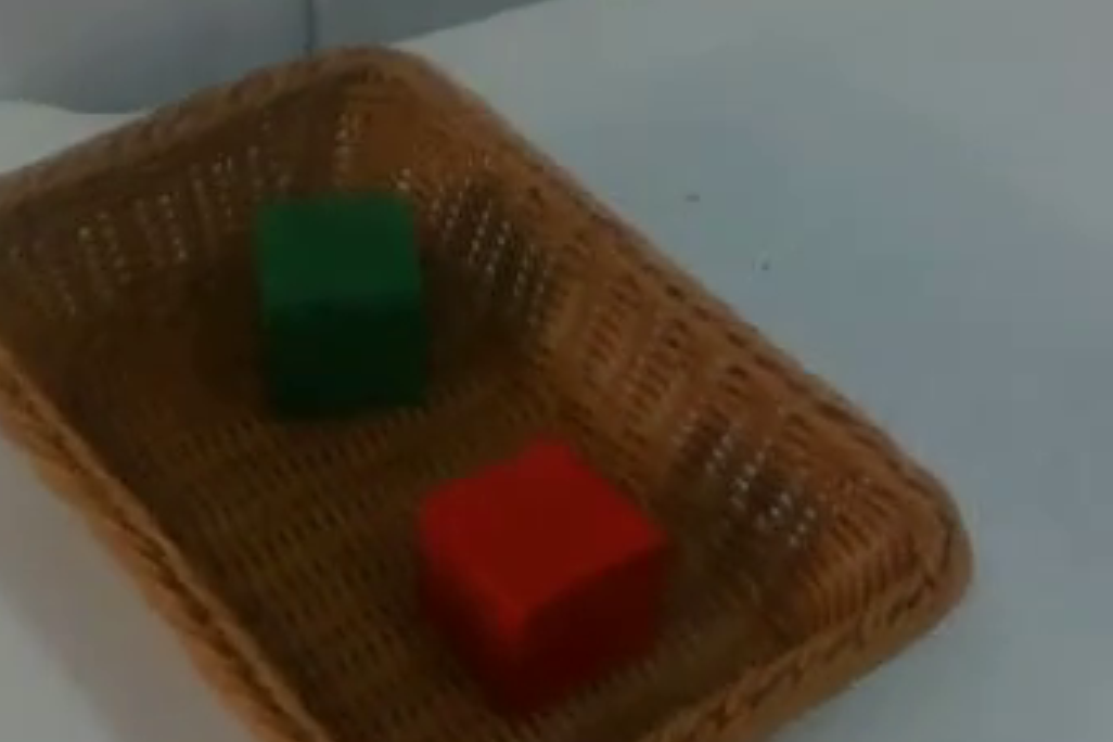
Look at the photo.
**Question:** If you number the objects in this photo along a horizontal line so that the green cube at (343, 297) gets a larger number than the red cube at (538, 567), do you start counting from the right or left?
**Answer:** right

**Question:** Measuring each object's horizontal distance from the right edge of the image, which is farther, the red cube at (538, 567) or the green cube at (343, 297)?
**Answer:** the green cube

